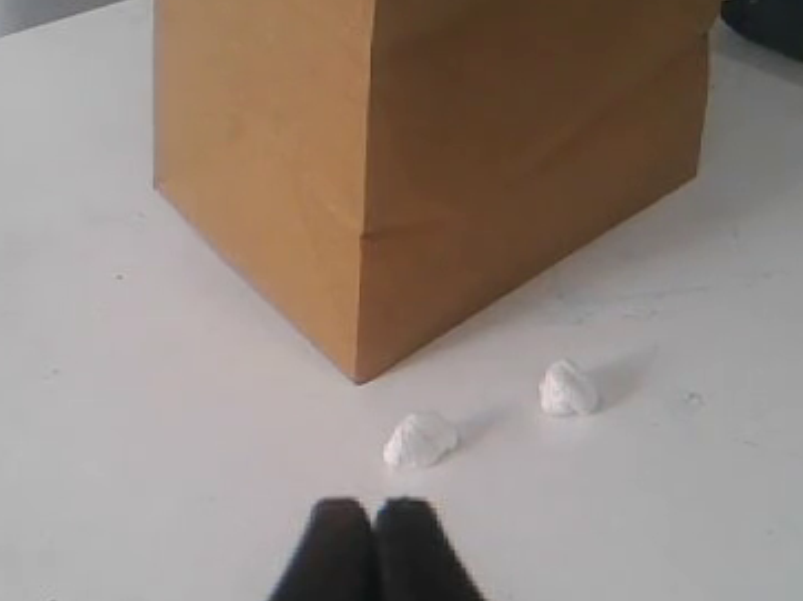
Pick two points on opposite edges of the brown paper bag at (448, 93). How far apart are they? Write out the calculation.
True size ≈ 23.2 cm
Endpoints: (158, 93), (704, 93)
Apparent size = 704 - 158 = 546 px
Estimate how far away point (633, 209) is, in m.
0.485
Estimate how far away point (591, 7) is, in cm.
39.2
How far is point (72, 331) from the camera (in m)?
0.457
